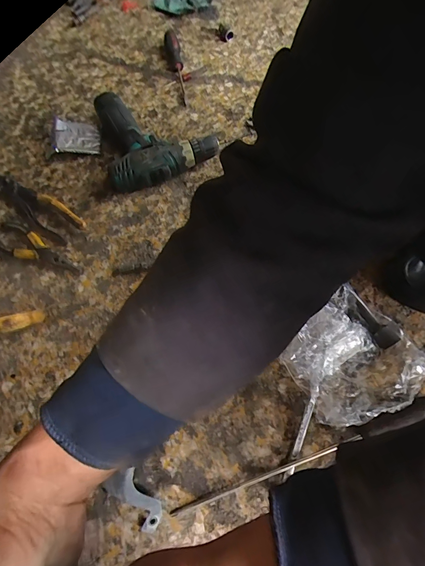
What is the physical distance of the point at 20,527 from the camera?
0.507ft

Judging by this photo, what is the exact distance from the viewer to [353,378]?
0.420 meters

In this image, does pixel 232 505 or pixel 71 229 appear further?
pixel 71 229

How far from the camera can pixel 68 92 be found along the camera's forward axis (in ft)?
2.134

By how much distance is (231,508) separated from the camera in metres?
0.377

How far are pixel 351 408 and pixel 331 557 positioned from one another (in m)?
0.306

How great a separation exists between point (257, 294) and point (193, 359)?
0.051 metres

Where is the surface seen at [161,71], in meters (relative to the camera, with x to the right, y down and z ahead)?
(-0.113, -0.466, 0.693)

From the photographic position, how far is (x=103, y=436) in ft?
0.572

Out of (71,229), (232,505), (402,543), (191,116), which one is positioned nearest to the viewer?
(402,543)

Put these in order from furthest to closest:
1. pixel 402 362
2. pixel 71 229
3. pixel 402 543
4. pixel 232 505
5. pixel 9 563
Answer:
pixel 71 229
pixel 402 362
pixel 232 505
pixel 9 563
pixel 402 543

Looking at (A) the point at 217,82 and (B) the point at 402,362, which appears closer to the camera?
(B) the point at 402,362

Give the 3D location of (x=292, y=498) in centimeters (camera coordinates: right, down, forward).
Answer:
(3.8, 10.2, 14.9)

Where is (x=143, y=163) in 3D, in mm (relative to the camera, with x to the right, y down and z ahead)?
(-115, -197, 518)

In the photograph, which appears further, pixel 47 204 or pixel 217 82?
pixel 217 82

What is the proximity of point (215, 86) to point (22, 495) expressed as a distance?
73.9cm

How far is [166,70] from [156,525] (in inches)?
32.37

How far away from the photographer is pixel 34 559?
5.92 inches

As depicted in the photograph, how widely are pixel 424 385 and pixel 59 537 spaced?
44.5cm

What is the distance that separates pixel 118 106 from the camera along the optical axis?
569mm

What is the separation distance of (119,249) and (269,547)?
1.453ft

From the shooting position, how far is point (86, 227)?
1.686 ft

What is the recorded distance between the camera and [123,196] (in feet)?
1.808
